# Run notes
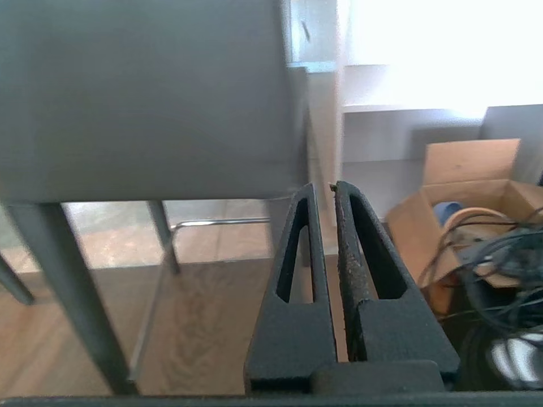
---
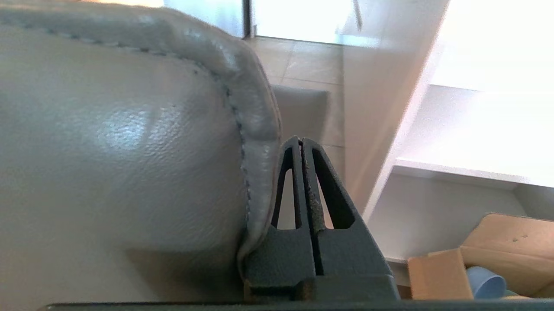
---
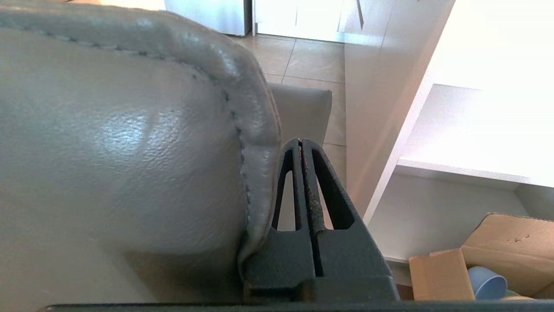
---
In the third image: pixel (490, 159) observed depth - 502 millimeters.
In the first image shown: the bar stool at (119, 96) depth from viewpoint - 371 millimeters.
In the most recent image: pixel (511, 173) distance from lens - 478 millimeters.
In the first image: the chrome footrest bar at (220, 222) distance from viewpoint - 1211 millimeters.
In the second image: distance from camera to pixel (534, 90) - 626 millimeters.
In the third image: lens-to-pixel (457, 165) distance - 488 millimeters.
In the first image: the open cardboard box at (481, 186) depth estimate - 929 millimeters.
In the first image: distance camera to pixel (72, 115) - 386 millimeters.
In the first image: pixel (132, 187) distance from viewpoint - 435 millimeters.
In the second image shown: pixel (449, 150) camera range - 515 millimeters.
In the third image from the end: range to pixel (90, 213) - 1340 millimeters.
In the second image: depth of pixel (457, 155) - 504 millimeters.
